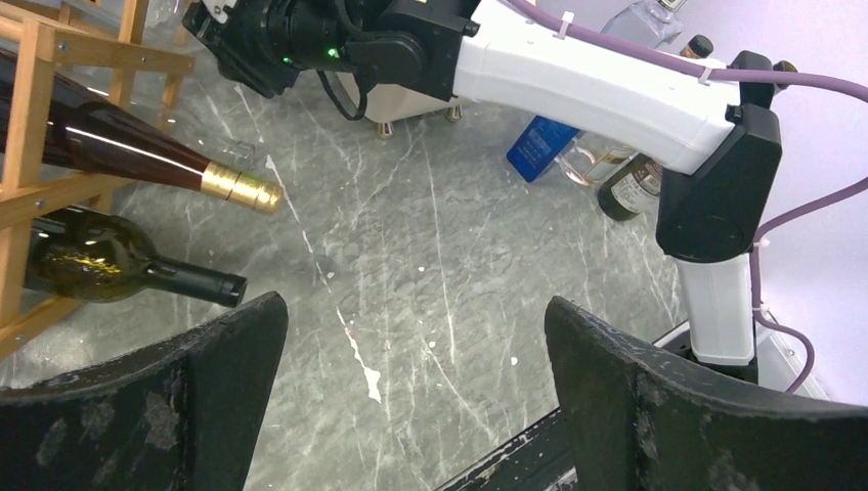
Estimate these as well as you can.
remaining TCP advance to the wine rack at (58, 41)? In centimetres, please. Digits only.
18.5
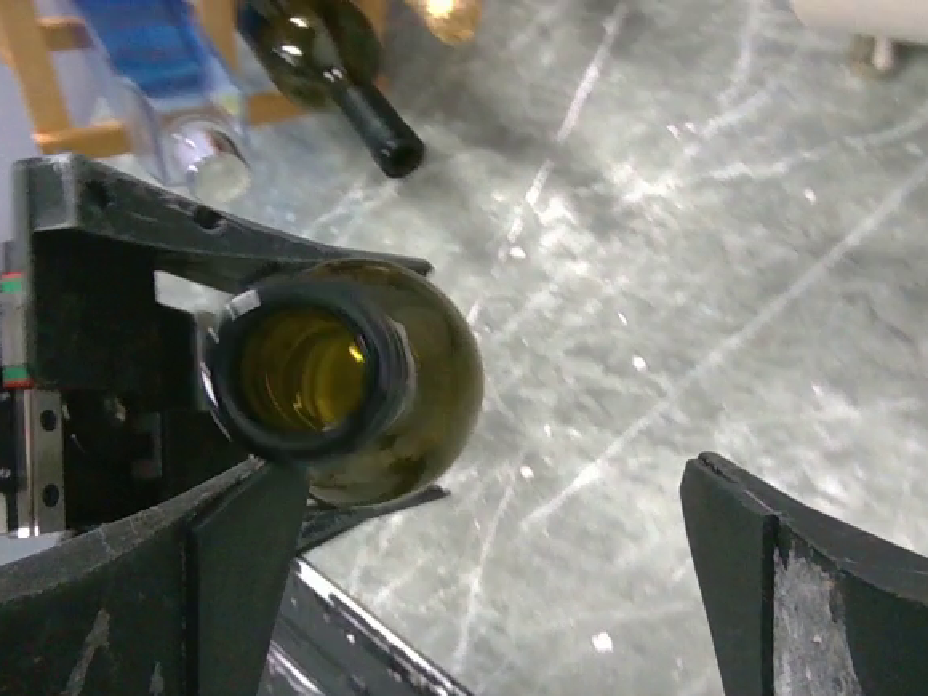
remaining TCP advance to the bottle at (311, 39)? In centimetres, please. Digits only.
35.3
